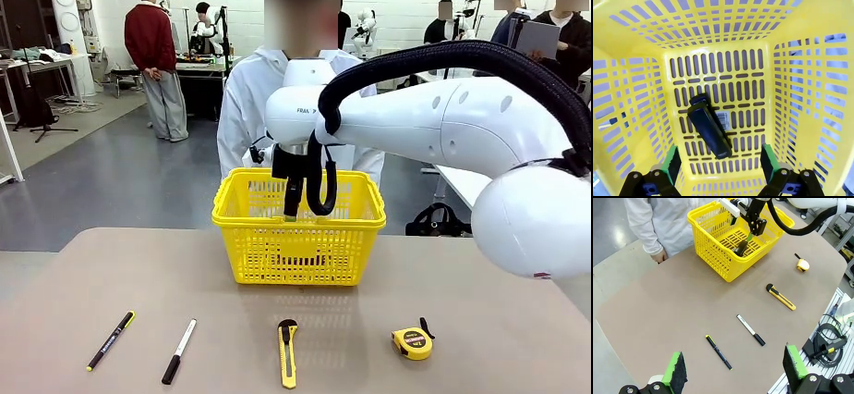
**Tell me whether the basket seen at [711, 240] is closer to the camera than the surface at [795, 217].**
Yes.

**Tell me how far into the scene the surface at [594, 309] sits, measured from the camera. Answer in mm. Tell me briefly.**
Looks like 1354 mm.

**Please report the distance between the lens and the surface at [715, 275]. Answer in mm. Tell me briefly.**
Close to 681 mm.

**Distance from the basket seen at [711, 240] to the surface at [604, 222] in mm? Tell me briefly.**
About 2179 mm, straight-line.

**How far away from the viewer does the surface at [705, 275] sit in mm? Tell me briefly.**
Approximately 673 mm.

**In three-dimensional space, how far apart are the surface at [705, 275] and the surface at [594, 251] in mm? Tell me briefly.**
They're about 1757 mm apart.

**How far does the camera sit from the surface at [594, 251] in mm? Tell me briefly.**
About 1649 mm.

